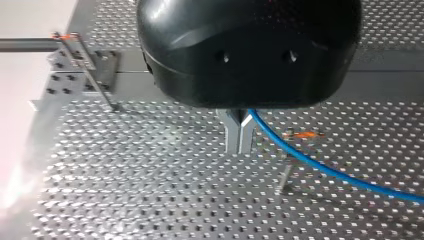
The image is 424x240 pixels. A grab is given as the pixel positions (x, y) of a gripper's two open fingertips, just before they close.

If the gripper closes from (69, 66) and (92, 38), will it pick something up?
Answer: Yes

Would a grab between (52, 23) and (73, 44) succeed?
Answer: No

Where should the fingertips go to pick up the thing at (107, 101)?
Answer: [[65, 63], [85, 40]]

